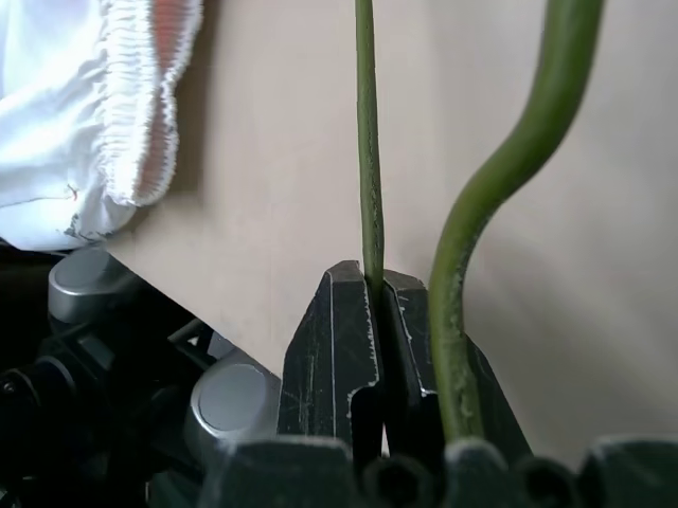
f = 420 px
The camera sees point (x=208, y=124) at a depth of 17.9 centimeters.
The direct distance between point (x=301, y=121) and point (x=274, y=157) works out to 1.8 centimeters.
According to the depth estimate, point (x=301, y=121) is 15.5 centimeters from the camera.
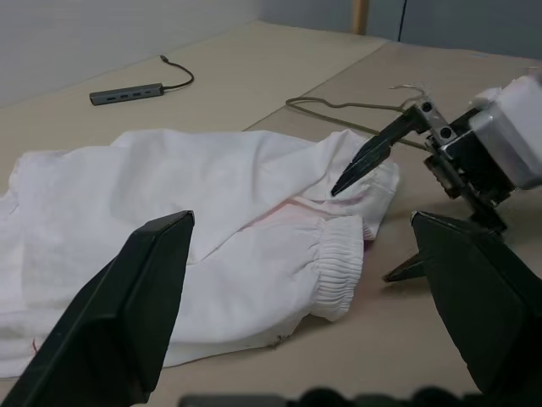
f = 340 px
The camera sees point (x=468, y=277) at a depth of 7.6 centimeters.
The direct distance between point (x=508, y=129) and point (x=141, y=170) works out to 30.1 centimeters.
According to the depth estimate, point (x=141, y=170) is 33.4 centimeters from the camera.
